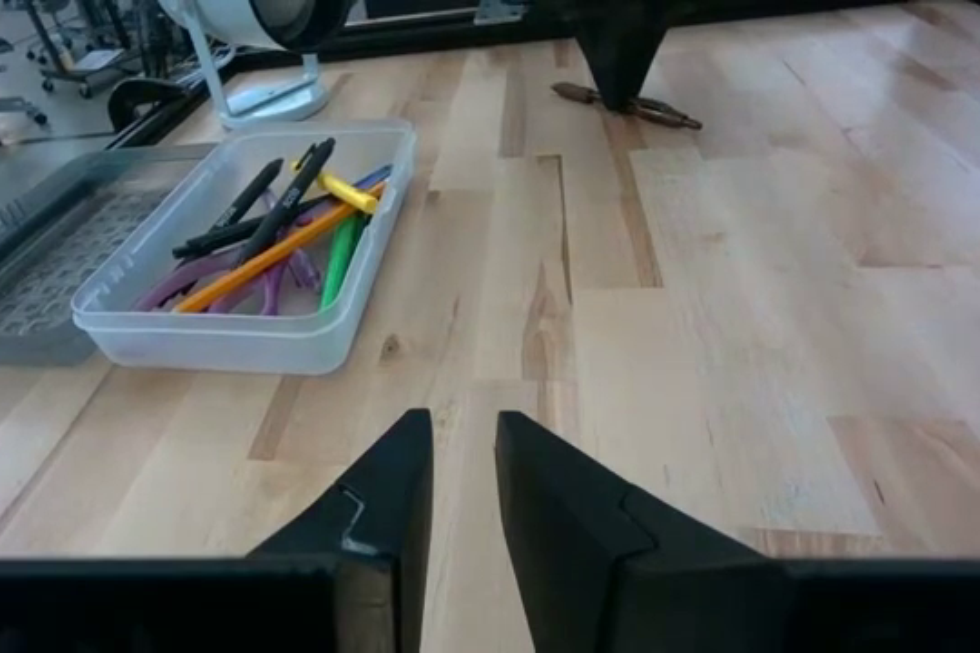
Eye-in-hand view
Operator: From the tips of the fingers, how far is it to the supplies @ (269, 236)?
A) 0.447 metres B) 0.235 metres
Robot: B
